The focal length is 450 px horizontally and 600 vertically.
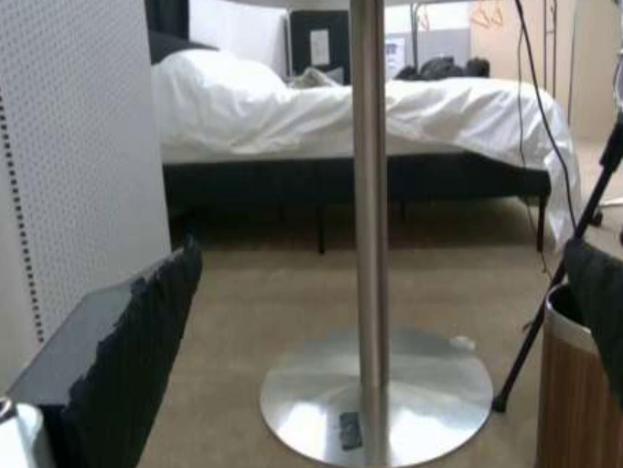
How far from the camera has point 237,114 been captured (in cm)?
207.8

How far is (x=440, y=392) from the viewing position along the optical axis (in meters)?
1.01

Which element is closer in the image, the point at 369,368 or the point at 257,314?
the point at 369,368

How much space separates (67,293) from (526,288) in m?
1.42

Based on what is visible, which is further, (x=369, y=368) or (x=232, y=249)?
(x=232, y=249)

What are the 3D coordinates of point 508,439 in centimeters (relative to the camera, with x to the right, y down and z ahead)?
(40.5, 31.7, 87.3)

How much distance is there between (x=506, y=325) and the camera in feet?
4.33

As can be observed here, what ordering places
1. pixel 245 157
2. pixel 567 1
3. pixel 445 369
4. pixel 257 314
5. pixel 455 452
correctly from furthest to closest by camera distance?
pixel 567 1, pixel 245 157, pixel 257 314, pixel 445 369, pixel 455 452

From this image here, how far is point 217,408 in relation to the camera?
3.514ft

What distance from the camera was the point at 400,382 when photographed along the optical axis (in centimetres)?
106.1

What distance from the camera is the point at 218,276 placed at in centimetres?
191.2

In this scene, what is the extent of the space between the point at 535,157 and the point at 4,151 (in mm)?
1759

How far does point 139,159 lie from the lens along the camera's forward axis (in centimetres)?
133.5

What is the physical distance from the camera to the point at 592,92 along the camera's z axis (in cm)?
495.0

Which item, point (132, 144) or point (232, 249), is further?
point (232, 249)

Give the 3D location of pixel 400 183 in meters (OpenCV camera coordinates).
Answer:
(0.402, -0.171, 1.994)

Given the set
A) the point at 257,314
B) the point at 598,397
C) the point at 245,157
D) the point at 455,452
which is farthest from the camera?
the point at 245,157

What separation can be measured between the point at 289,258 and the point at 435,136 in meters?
0.76

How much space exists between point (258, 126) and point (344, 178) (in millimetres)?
427

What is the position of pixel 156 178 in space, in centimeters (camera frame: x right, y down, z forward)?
(-47.1, -12.8, 141.5)

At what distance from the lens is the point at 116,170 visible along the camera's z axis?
124.7 cm

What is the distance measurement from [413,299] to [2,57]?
47.93 inches

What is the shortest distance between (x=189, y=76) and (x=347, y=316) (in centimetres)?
123.0
